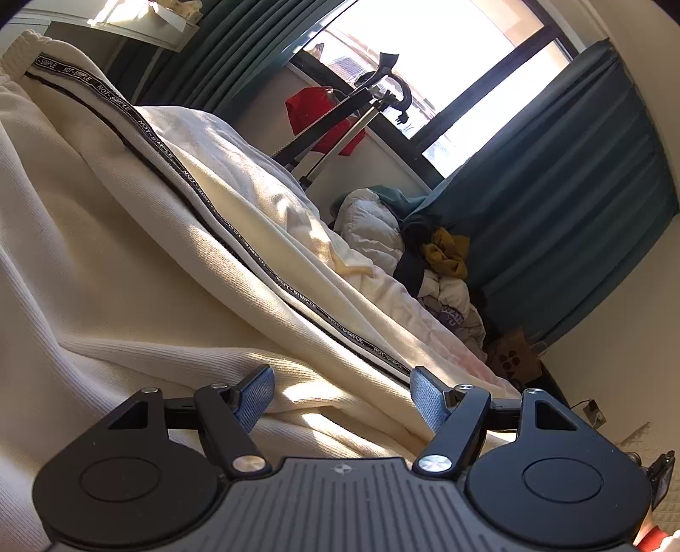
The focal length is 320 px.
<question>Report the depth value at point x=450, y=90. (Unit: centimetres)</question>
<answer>Its depth is about 135.9 centimetres.</answer>
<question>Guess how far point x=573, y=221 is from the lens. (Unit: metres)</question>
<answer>1.426 metres from the camera.</answer>
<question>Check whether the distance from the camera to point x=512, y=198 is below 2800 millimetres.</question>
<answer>Yep.</answer>
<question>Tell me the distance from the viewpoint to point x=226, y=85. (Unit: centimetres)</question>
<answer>It's roughly 114.6 centimetres from the lens.</answer>
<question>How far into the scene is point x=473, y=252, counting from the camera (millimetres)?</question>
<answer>I'd say 1573 millimetres.</answer>
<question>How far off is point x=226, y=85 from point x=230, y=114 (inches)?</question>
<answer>About 5.9 inches apart.</answer>
